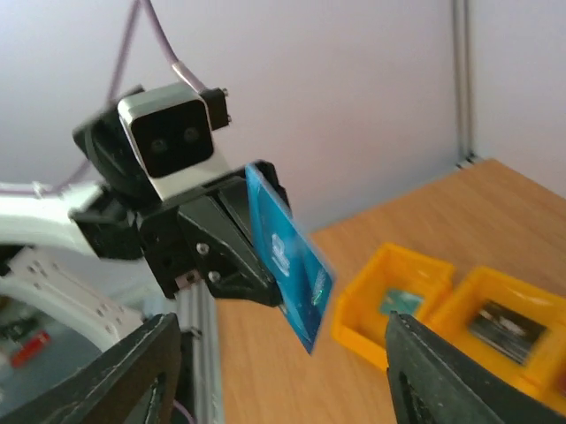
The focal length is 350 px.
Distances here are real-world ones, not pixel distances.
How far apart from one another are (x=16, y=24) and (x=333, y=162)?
2.067ft

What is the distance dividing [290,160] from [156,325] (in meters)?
0.710

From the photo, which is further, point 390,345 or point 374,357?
point 374,357

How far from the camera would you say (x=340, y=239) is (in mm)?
755

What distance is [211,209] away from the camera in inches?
7.73

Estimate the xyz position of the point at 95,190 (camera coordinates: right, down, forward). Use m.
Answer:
(-0.184, -0.019, 0.344)

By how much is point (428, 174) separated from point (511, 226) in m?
0.281

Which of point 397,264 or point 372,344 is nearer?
point 372,344

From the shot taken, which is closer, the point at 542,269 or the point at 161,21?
the point at 542,269

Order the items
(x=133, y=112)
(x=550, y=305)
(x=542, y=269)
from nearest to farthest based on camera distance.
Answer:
(x=133, y=112)
(x=550, y=305)
(x=542, y=269)

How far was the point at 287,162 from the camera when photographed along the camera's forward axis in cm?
77.8

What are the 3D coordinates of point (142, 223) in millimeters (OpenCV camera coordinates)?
(-77, 8, 195)

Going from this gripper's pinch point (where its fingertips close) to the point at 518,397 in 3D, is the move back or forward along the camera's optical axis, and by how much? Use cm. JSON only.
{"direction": "back", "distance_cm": 4.2}

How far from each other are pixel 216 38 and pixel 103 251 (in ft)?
1.489

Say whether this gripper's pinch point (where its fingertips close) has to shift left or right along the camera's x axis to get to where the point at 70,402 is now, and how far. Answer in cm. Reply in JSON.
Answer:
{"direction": "left", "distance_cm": 3.3}

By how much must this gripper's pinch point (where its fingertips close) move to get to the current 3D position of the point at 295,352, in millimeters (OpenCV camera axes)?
(25, 207, 489)

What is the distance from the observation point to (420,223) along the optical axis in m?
0.711

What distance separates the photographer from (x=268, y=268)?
0.159m

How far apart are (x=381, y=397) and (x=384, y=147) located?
53.4 centimetres

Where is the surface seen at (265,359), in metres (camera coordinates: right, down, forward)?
(-0.025, 0.256, 0.593)

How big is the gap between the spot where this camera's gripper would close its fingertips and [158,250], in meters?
0.133

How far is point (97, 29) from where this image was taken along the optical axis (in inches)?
22.74

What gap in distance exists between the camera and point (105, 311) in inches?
19.44

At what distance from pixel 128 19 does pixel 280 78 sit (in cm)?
28.2

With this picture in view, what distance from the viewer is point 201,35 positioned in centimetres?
61.2

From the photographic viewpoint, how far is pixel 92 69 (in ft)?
1.990

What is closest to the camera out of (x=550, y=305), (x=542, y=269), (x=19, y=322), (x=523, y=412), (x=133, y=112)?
(x=523, y=412)
